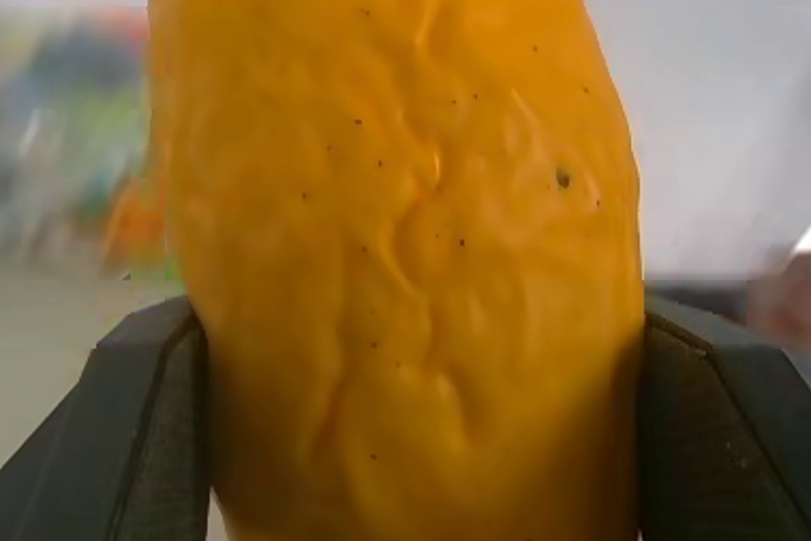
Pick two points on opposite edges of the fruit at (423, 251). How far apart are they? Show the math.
Physical size ≈ 4.5 cm
Edge pixels: (197, 309), (638, 197)
Size in pixels = √((638 − 197)² + (309 − 197)²) = 455 px
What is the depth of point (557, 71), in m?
0.081
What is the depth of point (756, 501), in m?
0.065
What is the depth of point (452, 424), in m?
0.074
